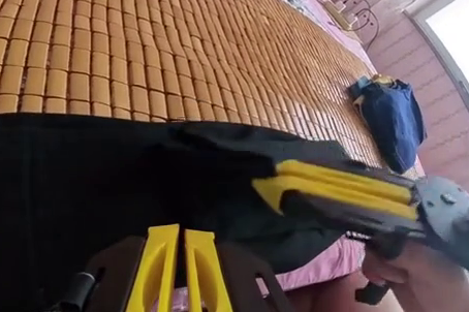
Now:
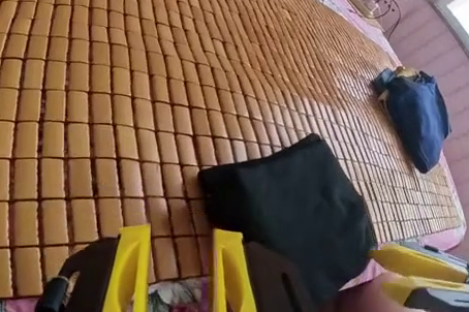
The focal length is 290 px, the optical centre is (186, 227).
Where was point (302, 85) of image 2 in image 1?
[277, 84]
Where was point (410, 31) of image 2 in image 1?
[388, 44]
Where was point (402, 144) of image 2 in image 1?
[377, 146]
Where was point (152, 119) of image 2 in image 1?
[128, 100]
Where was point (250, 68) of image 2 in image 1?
[226, 64]
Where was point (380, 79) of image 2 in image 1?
[356, 85]
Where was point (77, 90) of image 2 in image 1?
[58, 69]
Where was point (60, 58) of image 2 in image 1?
[43, 40]
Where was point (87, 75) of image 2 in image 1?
[68, 57]
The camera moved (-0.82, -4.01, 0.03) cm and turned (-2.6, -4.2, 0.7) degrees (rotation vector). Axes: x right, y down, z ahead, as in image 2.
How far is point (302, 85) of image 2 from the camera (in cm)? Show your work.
Same point in image 1: (277, 84)
Lens distortion: too large to triangulate
Depth ≈ 51.4 cm
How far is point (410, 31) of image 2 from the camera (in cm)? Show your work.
Same point in image 1: (388, 44)
Lens distortion: too large to triangulate
Depth ≈ 133.8 cm
